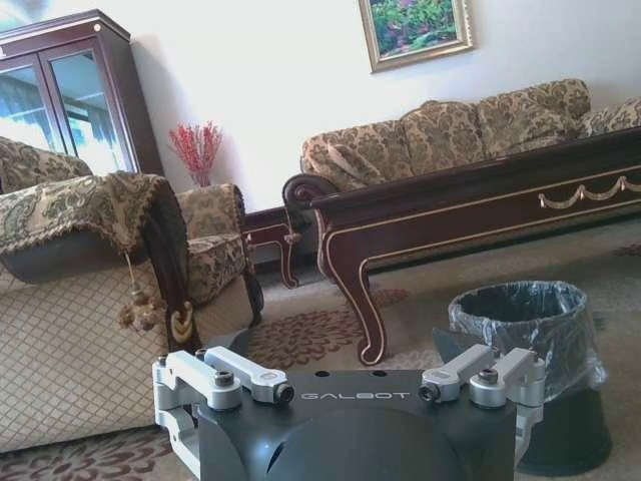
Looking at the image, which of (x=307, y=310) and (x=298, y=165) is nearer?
(x=307, y=310)

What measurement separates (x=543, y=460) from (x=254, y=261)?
267.9 cm

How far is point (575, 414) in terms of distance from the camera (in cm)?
59.9

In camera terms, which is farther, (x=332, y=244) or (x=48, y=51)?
(x=48, y=51)

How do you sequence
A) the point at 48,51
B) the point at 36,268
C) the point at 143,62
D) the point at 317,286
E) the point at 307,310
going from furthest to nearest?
the point at 143,62 → the point at 48,51 → the point at 317,286 → the point at 307,310 → the point at 36,268

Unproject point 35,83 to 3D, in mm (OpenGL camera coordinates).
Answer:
(-2010, 1139, -2745)

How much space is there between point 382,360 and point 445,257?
1.229 meters

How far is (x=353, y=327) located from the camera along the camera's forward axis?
1.514m

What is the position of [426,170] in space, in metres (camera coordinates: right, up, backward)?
(0.705, 0.508, -2.669)

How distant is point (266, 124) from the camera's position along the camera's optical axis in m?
3.112

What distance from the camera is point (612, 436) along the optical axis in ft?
2.220

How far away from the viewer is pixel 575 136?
251.8 centimetres

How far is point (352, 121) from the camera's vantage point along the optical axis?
10.122 feet

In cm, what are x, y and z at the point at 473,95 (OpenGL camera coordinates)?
(116.7, 115.9, -302.7)

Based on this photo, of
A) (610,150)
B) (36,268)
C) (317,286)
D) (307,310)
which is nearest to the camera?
(36,268)

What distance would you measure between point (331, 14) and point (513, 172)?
2524 mm

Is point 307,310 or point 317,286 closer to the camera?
point 307,310

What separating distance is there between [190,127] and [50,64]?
38.81 inches

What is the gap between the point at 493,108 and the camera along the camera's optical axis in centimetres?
275.6

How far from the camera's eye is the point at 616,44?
2.929 m

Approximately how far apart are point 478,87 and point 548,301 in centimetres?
275.3

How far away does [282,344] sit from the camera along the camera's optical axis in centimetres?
150.7

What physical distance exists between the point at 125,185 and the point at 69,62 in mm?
2557
